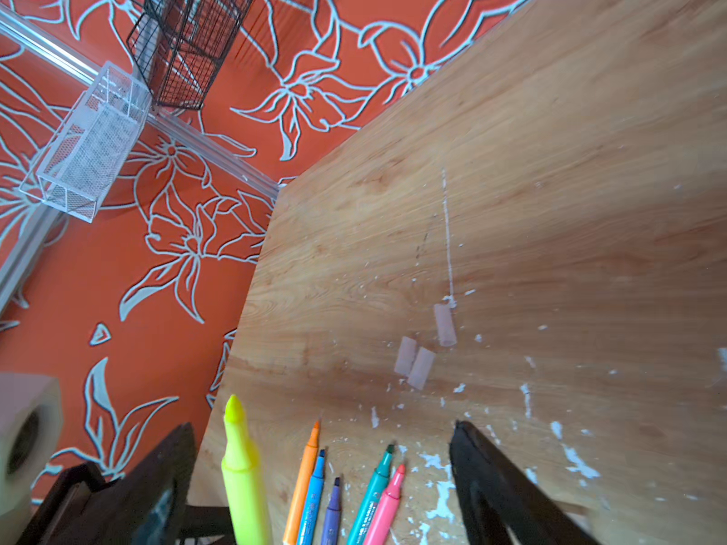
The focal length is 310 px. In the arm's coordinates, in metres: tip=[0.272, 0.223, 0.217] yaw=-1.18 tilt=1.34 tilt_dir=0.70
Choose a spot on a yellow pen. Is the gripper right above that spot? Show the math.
Yellow pen: pixel (241, 460)
Where the gripper would land: (579, 490)
Offset right in the image ≈ -0.042 m
Offset up in the image ≈ 0.000 m
Image right, in the arm's axes = (cos(yaw), sin(yaw)) = (cos(-1.18), sin(-1.18)) = (0.381, -0.925)
Image up, in the arm's axes = (-sin(yaw), cos(yaw)) = (0.925, 0.381)
Move = offset right × image right + offset up × image up = -0.042 × (0.381, -0.925) + 0.000 × (0.925, 0.381) = (-0.016, 0.039) m
Goal = tip + move = (0.272, 0.223) + (-0.016, 0.039) = (0.256, 0.262) m
Distance to move = √((-0.016)² + 0.039²) = 0.042 m
Lined up (within 0.02 m)? 0.042 ≥ 0.02, so no
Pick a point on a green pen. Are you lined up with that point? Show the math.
Green pen: pixel (377, 485)
Where the gripper would land: (579, 490)
Offset right in the image ≈ -0.156 m
Offset up in the image ≈ 0.018 m
Image right, in the arm's axes = (cos(yaw), sin(yaw)) = (cos(-1.18), sin(-1.18)) = (0.381, -0.925)
Image up, in the arm's axes = (-sin(yaw), cos(yaw)) = (0.925, 0.381)
Move = offset right × image right + offset up × image up = -0.156 × (0.381, -0.925) + 0.018 × (0.925, 0.381) = (-0.043, 0.151) m
Goal = tip + move = (0.272, 0.223) + (-0.043, 0.151) = (0.229, 0.374) m
Distance to move = √((-0.043)² + 0.151²) = 0.157 m
Lined up (within 0.02 m)? 0.157 ≥ 0.02, so no
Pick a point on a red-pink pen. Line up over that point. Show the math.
Red-pink pen: pixel (390, 509)
Where the gripper would land: (579, 490)
Offset right in the image ≈ -0.146 m
Offset up in the image ≈ 0.000 m
Image right, in the arm's axes = (cos(yaw), sin(yaw)) = (cos(-1.18), sin(-1.18)) = (0.381, -0.925)
Image up, in the arm's axes = (-sin(yaw), cos(yaw)) = (0.925, 0.381)
Move = offset right × image right + offset up × image up = -0.146 × (0.381, -0.925) + 0.000 × (0.925, 0.381) = (-0.056, 0.135) m
Goal = tip + move = (0.272, 0.223) + (-0.056, 0.135) = (0.216, 0.358) m
Distance to move = √((-0.056)² + 0.135²) = 0.146 m
Lined up before the move (within 0.02 m)? 0.146 ≥ 0.02, so no
